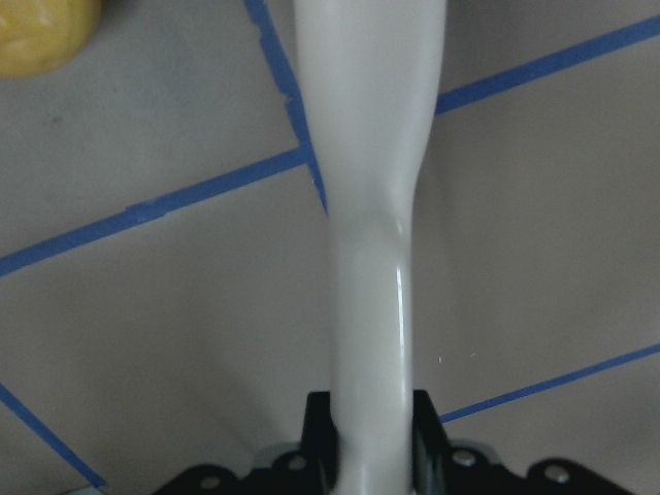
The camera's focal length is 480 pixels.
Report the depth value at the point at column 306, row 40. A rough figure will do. The camera is 13 centimeters from the point at column 306, row 40.
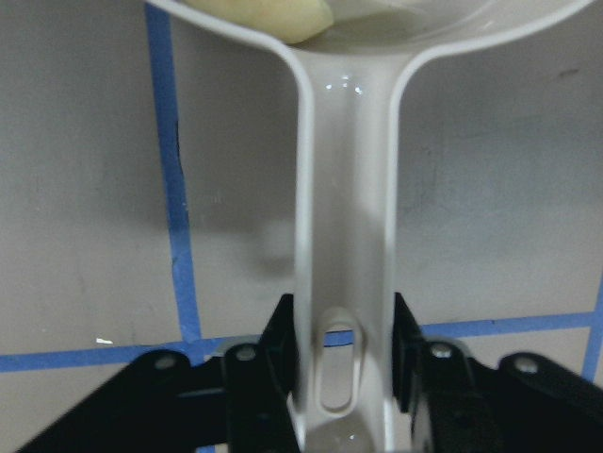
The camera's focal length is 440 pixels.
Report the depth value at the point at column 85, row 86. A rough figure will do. The camera is 20 centimeters from the point at column 85, row 86.
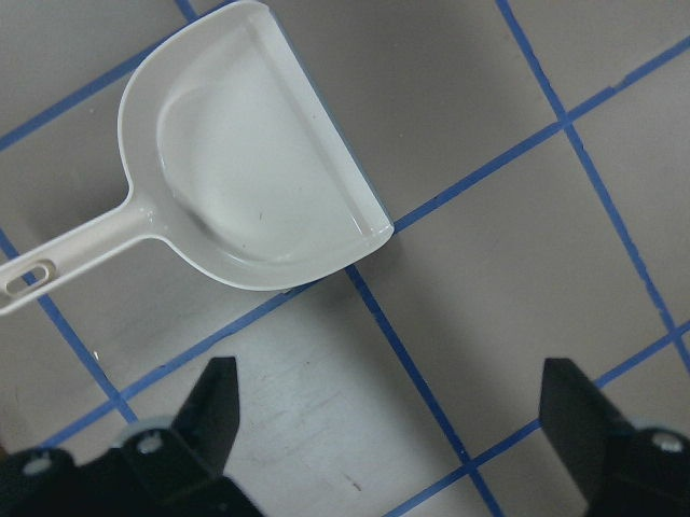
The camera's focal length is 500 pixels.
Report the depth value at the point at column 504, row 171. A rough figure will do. The camera is 45 centimeters from the point at column 504, row 171.
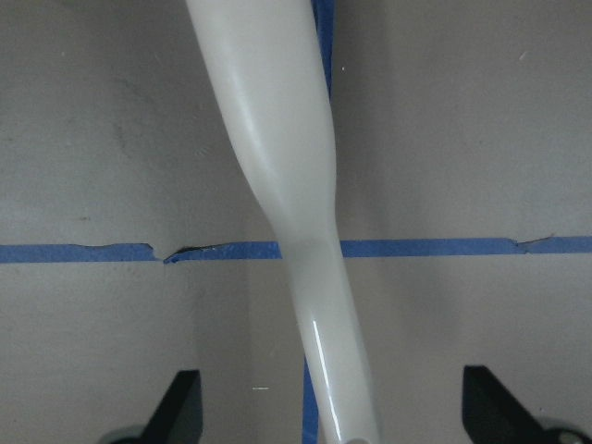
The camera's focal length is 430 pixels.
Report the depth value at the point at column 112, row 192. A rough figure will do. The camera is 21 centimeters from the point at column 112, row 192.
